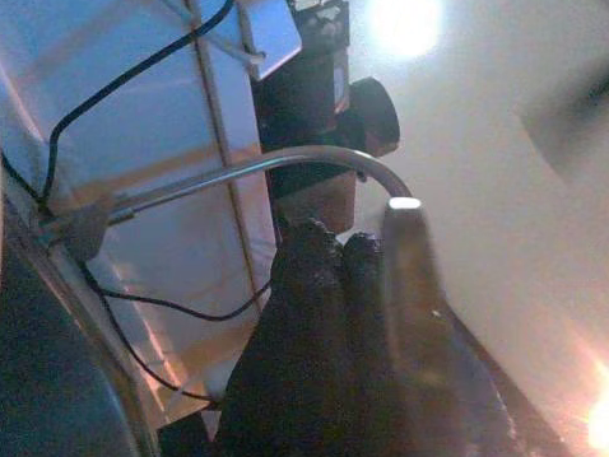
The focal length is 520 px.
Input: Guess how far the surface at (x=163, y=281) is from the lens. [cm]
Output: Approx. 66 centimeters.
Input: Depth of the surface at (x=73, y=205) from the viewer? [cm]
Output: Approx. 49 centimeters.
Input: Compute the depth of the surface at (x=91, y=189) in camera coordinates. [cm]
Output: Approx. 50 centimeters.
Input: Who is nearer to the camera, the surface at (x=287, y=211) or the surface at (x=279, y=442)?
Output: The surface at (x=279, y=442).
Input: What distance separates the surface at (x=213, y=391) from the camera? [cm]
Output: Approx. 65 centimeters.
